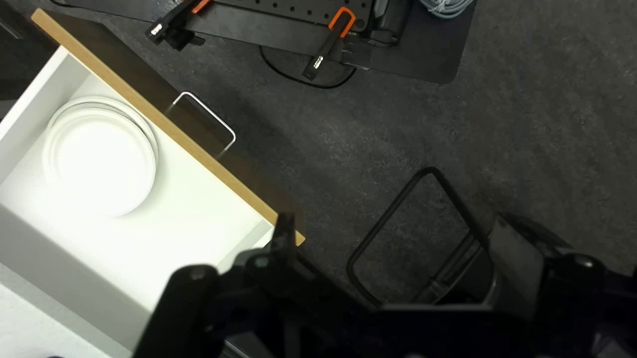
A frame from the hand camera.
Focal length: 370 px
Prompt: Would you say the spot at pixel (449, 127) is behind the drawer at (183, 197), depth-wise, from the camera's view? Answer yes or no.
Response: yes

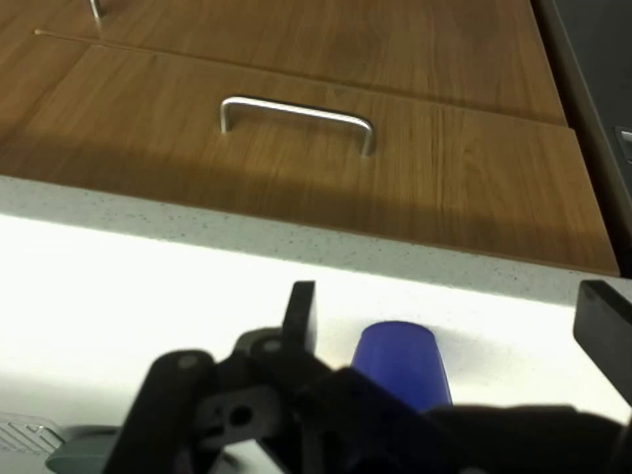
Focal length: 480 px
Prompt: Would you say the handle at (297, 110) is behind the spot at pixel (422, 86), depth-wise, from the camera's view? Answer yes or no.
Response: no

